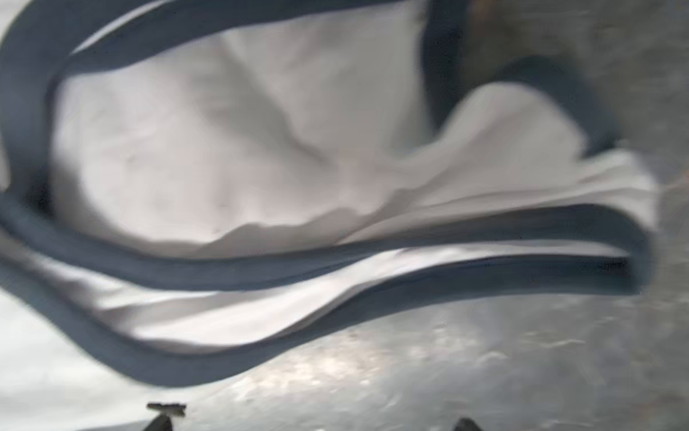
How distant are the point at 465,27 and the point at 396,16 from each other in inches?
1.07

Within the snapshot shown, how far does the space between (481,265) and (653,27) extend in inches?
4.21

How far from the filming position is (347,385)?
180mm

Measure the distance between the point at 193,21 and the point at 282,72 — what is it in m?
0.039

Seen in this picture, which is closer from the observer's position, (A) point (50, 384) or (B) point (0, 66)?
(B) point (0, 66)

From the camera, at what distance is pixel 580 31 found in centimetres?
15.5

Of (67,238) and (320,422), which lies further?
(320,422)

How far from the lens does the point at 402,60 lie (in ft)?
0.506

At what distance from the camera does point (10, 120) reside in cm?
14.7

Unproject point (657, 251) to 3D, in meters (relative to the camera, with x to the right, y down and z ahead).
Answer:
(0.131, 0.014, 0.172)

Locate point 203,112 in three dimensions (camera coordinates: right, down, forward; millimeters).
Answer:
(-59, -39, 154)

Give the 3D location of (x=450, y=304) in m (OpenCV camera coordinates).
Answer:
(0.046, 0.037, 0.173)

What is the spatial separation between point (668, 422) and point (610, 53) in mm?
157

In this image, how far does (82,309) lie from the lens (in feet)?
0.502

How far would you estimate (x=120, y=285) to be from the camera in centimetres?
15.2

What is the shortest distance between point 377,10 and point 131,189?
0.121 metres

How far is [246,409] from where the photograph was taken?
181mm

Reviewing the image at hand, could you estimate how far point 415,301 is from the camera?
16.7 cm

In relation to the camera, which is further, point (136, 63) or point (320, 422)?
point (320, 422)

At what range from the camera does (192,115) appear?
0.154 m

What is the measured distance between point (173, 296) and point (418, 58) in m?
0.135
